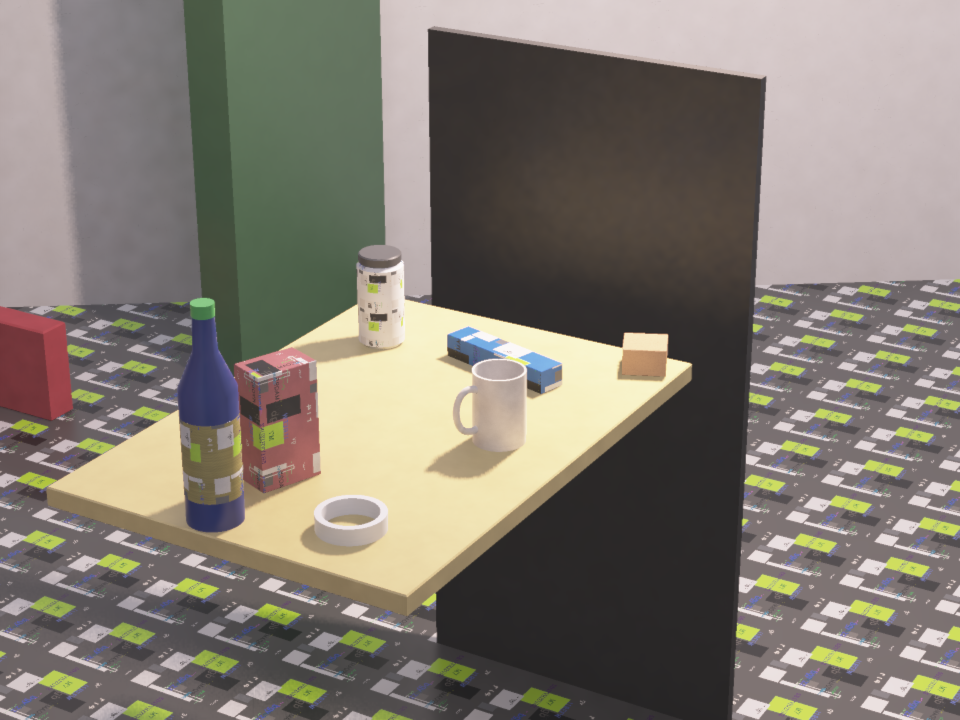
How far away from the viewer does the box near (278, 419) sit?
Around 2.70 m
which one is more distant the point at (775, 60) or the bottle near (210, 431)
The point at (775, 60)
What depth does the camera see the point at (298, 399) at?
Around 2.71 m
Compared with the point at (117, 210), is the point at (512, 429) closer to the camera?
Yes
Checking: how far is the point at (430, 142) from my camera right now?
Around 3.45 m
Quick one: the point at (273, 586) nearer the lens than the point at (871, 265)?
Yes
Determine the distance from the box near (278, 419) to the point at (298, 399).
Around 0.04 m
